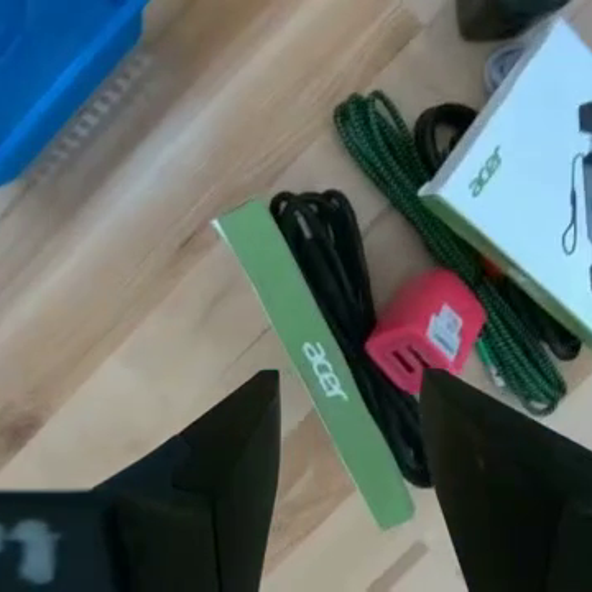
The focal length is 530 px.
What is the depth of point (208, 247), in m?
0.245
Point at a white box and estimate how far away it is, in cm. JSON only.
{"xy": [525, 158], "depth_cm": 20.1}
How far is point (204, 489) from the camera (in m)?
0.061
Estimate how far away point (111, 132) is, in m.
0.234
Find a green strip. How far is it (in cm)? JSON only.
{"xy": [247, 229], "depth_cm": 15.9}
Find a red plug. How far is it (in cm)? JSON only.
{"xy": [430, 323], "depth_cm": 21.0}
